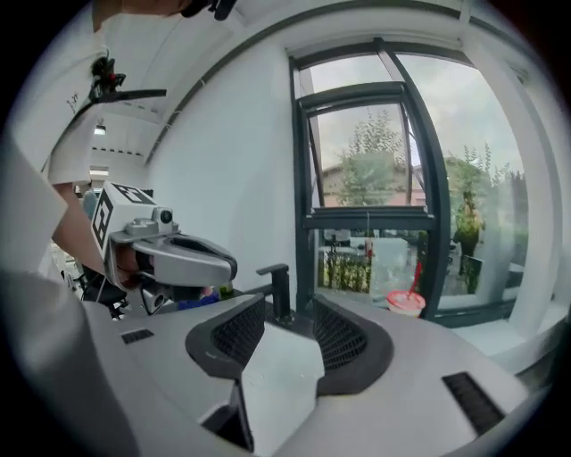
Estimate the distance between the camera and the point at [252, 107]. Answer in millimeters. 699
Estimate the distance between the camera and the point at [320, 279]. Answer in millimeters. 1030
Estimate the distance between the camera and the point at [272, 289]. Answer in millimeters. 390
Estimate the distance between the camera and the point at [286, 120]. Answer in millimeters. 701
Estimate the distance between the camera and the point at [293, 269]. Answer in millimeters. 775
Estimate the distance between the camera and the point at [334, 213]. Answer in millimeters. 713
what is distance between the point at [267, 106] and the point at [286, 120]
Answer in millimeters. 173
